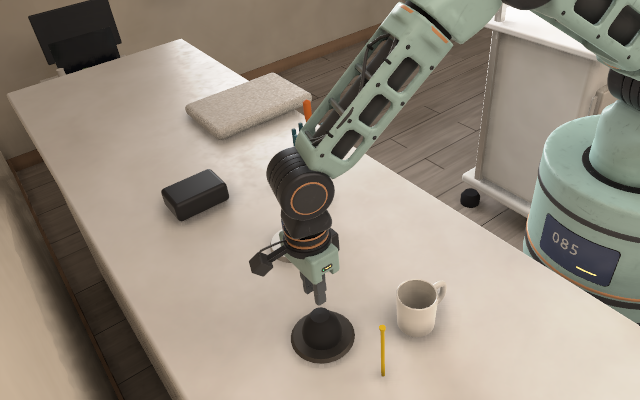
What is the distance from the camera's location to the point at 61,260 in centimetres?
243.7

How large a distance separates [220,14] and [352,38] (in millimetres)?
1167

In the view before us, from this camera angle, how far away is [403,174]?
2744mm

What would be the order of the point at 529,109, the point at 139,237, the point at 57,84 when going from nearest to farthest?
1. the point at 139,237
2. the point at 57,84
3. the point at 529,109

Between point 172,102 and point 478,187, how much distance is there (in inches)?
55.65

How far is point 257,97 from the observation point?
1536 mm

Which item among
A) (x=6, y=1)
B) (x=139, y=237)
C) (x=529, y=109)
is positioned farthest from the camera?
(x=6, y=1)

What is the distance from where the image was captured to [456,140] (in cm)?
295.5

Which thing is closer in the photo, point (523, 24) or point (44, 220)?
point (523, 24)

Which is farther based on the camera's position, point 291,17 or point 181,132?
point 291,17

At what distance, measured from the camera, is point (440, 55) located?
613 mm

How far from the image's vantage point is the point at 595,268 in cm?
94.5

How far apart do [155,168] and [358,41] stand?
3.15 meters

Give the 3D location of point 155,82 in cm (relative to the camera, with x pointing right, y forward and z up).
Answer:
(-55.3, 176.0, 39.5)

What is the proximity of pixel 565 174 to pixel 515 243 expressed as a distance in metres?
1.42

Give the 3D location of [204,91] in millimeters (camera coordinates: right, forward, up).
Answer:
(-370, 1675, 348)

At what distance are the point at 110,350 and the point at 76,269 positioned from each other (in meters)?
0.55

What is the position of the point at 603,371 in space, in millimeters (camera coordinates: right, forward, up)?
(434, 801, -262)

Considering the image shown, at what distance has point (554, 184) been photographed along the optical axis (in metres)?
0.95

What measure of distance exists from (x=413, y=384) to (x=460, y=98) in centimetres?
279.0

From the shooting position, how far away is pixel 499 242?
1.04m

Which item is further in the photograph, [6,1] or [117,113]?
[6,1]

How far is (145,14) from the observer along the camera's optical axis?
10.170 feet
